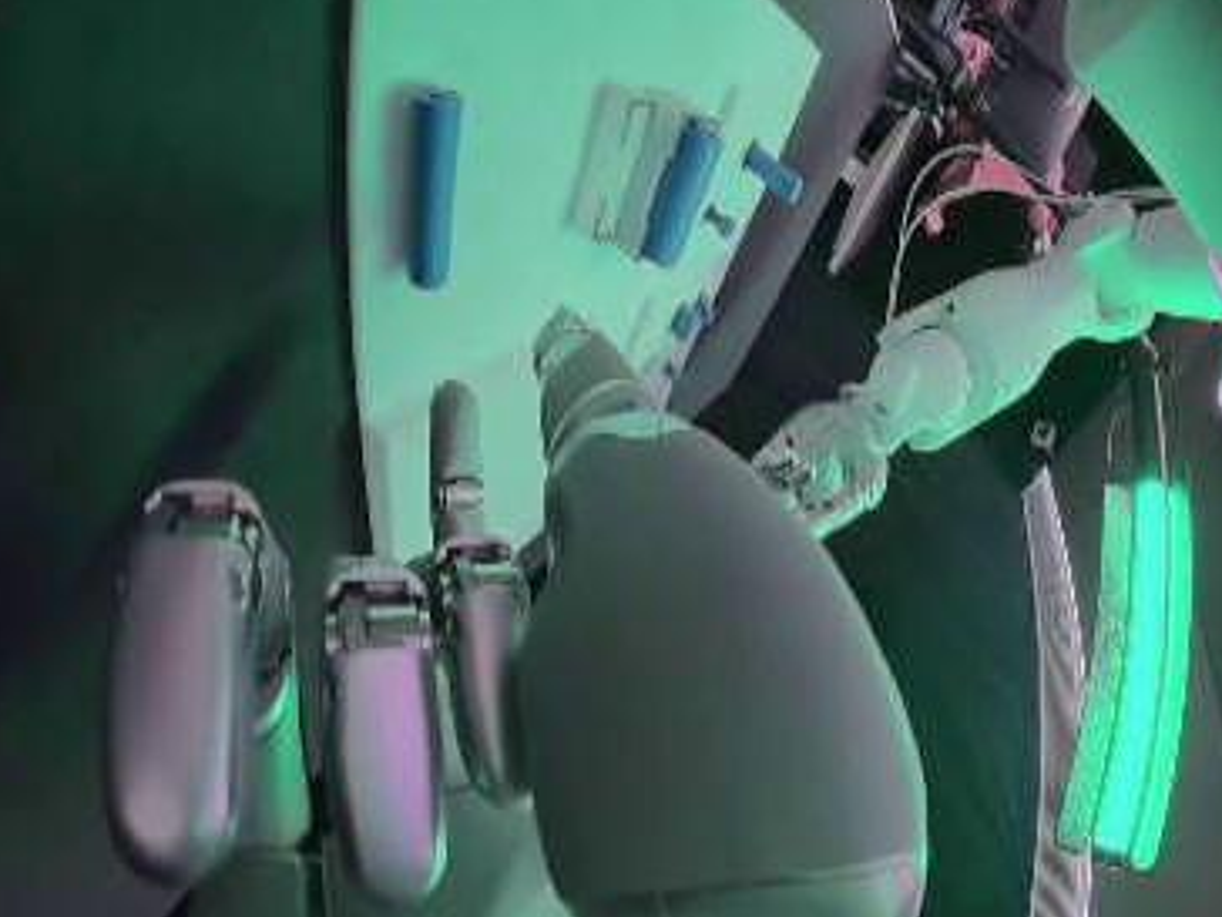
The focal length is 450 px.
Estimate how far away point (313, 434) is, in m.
0.155
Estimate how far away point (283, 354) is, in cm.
12.5
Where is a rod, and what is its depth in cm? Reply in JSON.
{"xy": [431, 189], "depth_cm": 11.2}
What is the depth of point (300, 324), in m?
0.124
